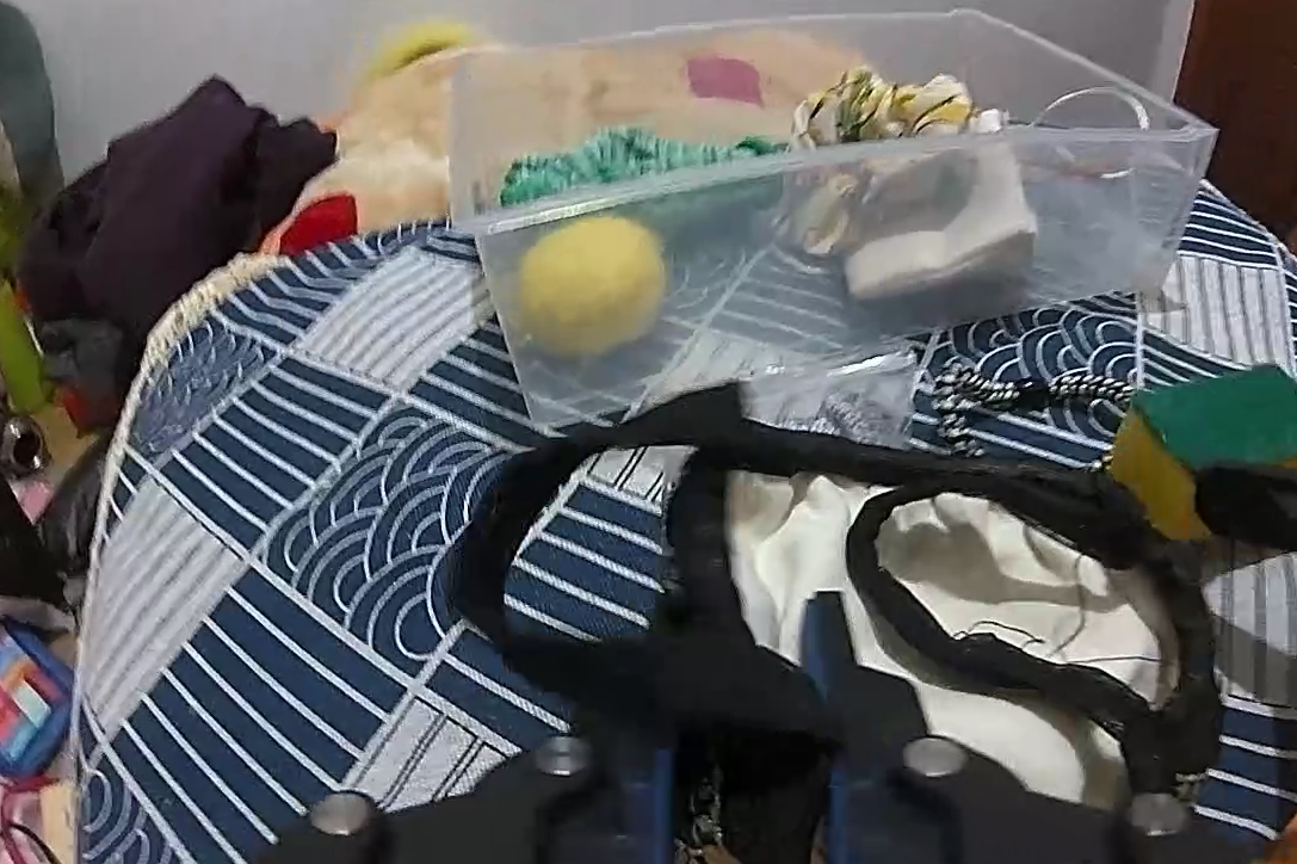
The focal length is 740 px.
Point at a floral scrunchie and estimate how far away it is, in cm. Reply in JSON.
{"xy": [883, 111], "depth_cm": 25.0}
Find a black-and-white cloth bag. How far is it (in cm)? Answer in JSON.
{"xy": [939, 571], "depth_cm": 13.8}
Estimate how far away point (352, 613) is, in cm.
16.5
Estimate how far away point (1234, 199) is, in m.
1.81
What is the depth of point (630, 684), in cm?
9.3
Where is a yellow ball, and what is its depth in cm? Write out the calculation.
Position in the image: (592, 279)
Edge pixels: (515, 293), (666, 278)
Span in pixels = √((666 - 515)² + (293 - 278)²) = 152 px
Actual span ≈ 3.9 cm
Depth = focal length · actual span / span in pixels = 740 · 3.9 / 152 = 19.0 cm
